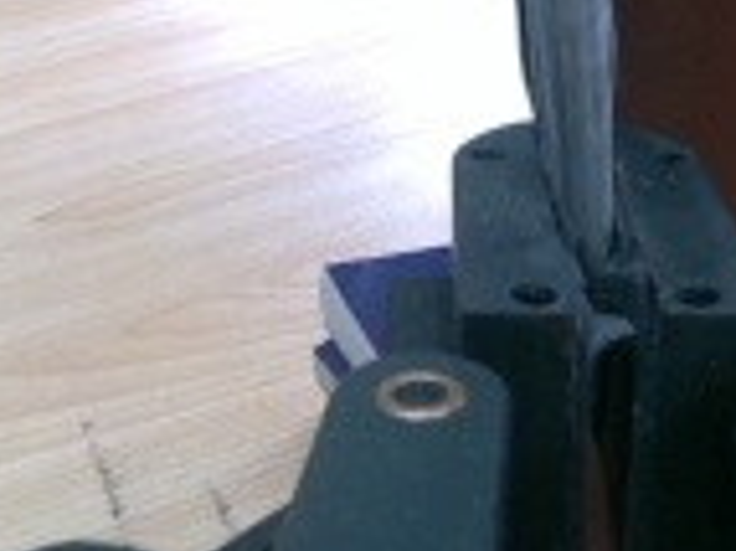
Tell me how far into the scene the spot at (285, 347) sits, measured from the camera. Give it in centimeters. approximately 29.5 cm
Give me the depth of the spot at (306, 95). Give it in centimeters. approximately 38.4 cm
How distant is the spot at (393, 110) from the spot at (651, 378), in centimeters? approximately 30.9 cm
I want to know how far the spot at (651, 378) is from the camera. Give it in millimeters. approximately 76 mm
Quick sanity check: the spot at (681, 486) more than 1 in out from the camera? yes
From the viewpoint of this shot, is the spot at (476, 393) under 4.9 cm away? no
